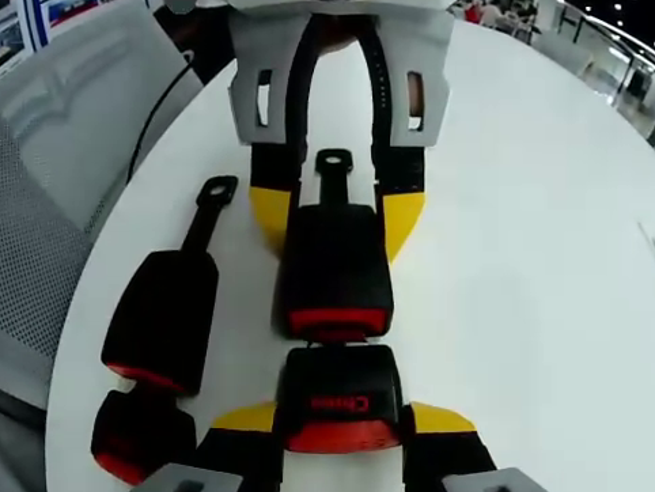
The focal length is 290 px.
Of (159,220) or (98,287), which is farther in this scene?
(159,220)

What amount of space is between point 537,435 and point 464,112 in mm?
340

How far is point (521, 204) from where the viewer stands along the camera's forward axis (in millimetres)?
205

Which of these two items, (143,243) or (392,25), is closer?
(392,25)

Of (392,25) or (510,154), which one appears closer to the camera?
(392,25)

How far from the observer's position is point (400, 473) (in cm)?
10.2

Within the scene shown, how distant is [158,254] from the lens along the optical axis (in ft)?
0.488

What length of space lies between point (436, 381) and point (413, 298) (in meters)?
0.049

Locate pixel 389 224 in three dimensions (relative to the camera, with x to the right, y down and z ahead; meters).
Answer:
(0.032, -0.011, 0.149)

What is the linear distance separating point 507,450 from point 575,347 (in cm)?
8.8

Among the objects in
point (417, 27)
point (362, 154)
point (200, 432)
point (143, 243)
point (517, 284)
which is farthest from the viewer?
point (362, 154)

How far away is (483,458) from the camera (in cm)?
5.7

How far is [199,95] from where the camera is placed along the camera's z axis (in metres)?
0.339

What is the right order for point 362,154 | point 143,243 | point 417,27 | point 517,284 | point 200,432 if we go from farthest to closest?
point 362,154
point 143,243
point 517,284
point 200,432
point 417,27

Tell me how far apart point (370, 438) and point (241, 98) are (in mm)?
153

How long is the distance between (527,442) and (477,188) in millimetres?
194

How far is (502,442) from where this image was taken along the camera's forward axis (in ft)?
0.343

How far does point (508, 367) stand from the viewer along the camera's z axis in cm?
12.9

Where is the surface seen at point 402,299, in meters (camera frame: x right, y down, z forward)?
(0.043, 0.030, 0.157)

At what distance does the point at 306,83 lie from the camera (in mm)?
117

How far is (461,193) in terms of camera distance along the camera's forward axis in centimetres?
21.0

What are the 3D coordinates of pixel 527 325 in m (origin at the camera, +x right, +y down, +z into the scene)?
(0.125, 0.048, 0.144)

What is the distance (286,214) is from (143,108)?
30.0 cm
